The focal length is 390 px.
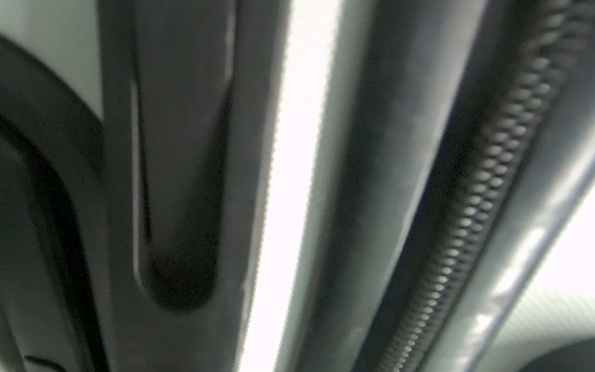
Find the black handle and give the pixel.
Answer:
(181, 171)

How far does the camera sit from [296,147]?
0.219 feet

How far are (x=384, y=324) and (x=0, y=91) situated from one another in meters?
0.079

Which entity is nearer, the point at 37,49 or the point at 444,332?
the point at 37,49

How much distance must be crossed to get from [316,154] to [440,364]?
46 mm

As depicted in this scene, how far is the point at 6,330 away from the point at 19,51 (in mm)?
77

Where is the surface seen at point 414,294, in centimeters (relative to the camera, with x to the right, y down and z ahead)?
(1.9, 1.8, 7.5)

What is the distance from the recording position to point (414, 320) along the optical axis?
0.077 metres

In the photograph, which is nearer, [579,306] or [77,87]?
[77,87]

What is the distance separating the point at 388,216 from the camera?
0.068 m

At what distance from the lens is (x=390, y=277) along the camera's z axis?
7.5cm

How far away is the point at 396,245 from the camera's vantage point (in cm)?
7.1

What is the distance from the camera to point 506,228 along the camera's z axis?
7.2 cm

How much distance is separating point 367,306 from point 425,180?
0.074 feet

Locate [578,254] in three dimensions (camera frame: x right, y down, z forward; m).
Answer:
(0.046, 0.012, 0.084)

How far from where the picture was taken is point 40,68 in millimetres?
57

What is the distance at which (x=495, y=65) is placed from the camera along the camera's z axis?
0.066 metres
